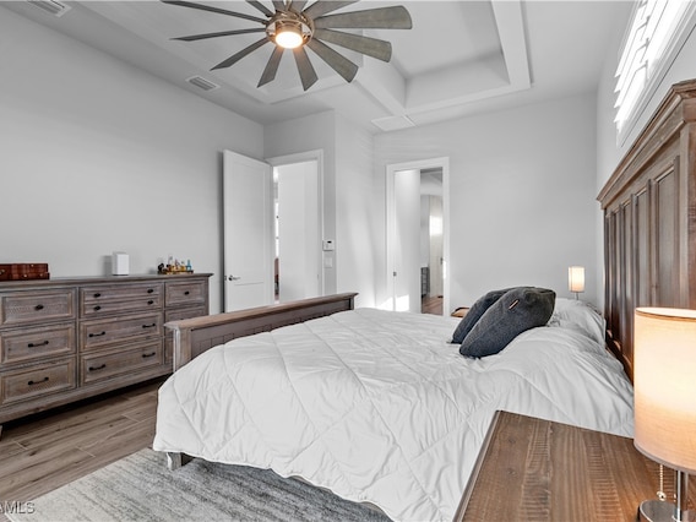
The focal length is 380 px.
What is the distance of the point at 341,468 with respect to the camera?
4.75 ft

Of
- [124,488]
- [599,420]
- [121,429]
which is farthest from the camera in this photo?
[121,429]

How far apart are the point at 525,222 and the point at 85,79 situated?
14.5ft

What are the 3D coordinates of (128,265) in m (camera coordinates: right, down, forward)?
(-1.90, 0.04, 3.24)

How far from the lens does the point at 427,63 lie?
3.83 metres

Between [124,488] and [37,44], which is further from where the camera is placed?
[37,44]

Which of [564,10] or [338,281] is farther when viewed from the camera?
[338,281]

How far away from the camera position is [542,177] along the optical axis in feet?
13.6

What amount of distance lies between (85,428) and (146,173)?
7.35ft

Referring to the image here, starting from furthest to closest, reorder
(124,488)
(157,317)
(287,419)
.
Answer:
(157,317) > (124,488) > (287,419)

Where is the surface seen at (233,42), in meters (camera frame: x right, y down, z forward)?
(-0.97, -1.85, 3.20)

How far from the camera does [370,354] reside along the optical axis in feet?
6.26

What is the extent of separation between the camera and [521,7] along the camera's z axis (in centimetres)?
257

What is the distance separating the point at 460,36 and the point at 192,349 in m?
3.32

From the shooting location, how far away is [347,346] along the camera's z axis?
2.06 m

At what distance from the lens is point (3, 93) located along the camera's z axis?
2666mm

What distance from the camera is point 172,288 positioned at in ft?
11.0

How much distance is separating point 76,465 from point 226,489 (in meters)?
0.95

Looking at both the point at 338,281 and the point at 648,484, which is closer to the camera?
the point at 648,484

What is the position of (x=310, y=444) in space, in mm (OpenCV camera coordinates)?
(-151, 732, 1514)

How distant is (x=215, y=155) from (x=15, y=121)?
1.82 meters

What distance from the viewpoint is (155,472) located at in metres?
1.98

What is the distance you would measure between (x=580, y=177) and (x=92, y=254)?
4701 millimetres
